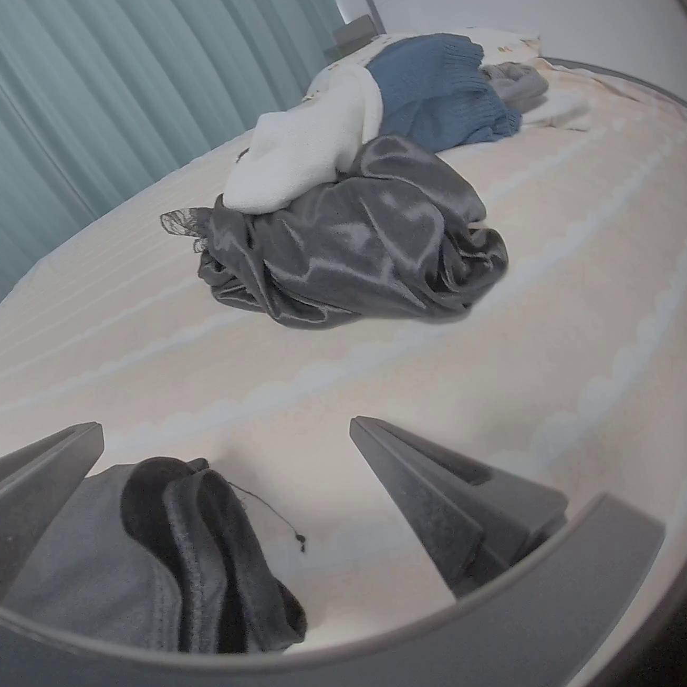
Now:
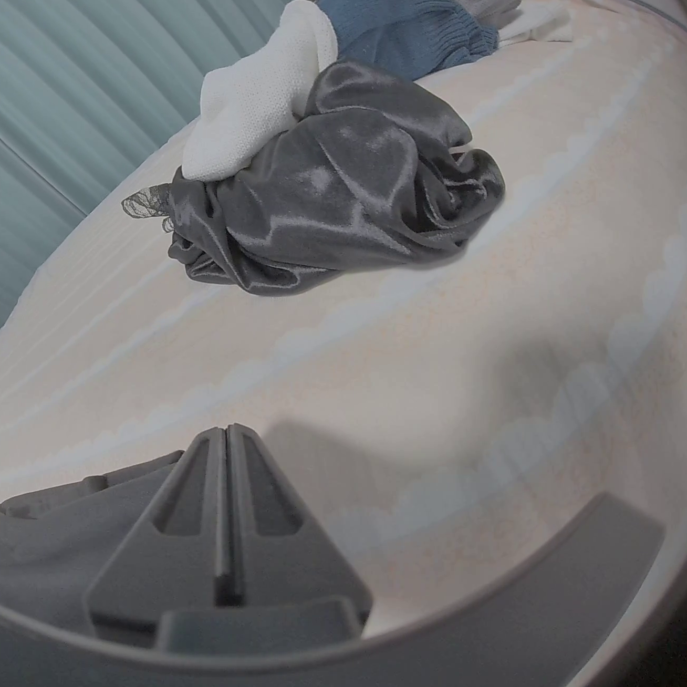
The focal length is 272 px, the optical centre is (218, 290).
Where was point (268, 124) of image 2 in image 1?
[312, 173]
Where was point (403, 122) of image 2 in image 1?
[435, 198]
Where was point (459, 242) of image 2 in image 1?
[466, 305]
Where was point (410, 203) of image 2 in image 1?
[434, 267]
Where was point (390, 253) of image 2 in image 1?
[410, 306]
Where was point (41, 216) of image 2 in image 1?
[52, 209]
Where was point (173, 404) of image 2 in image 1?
[191, 414]
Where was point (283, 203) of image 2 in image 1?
[324, 249]
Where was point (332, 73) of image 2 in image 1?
[380, 143]
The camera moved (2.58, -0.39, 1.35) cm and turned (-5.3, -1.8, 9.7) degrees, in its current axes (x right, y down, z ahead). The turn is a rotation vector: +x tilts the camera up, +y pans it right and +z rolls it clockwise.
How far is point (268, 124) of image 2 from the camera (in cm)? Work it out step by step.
In image 1: (312, 173)
Lens distortion: too large to triangulate
Depth by eye ≈ 16.0 cm
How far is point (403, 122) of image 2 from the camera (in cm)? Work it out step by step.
In image 1: (435, 198)
Lens distortion: too large to triangulate
Depth by eye ≈ 9.1 cm
